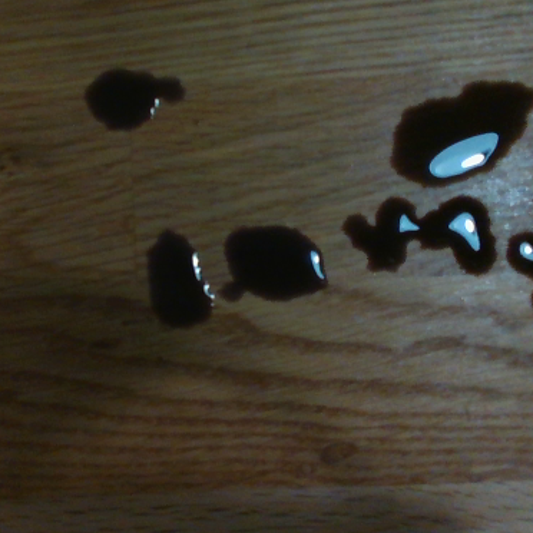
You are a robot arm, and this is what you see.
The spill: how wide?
approx. 2.4cm
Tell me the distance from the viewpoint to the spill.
approx. 22.3cm
